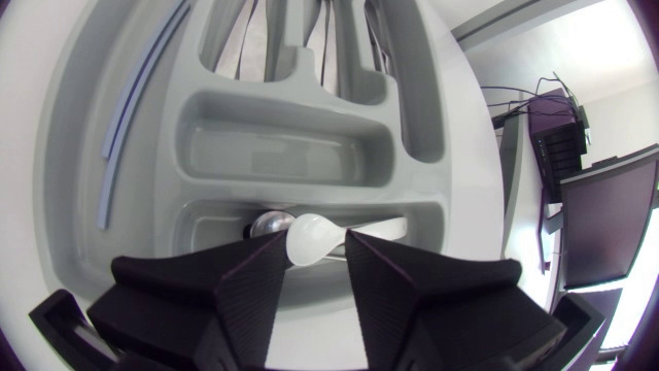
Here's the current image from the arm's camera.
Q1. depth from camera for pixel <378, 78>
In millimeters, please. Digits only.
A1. 154

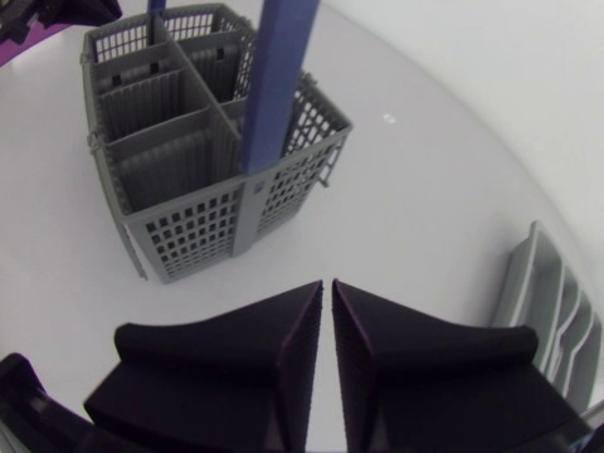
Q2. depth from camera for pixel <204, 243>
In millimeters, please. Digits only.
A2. 187

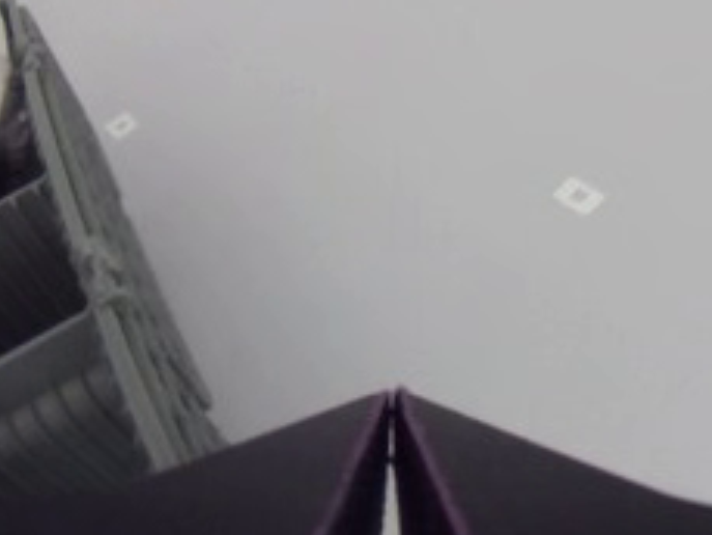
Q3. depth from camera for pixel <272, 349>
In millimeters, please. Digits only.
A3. 262

